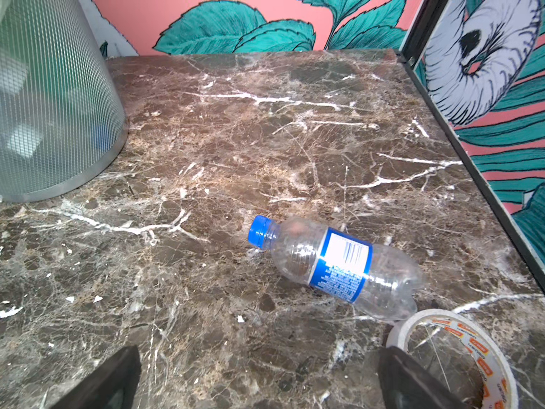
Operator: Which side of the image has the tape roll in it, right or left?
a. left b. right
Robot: b
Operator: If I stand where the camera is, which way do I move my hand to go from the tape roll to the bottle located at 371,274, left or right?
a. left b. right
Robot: a
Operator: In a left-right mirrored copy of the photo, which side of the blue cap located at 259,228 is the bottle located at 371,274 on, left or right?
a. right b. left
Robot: b
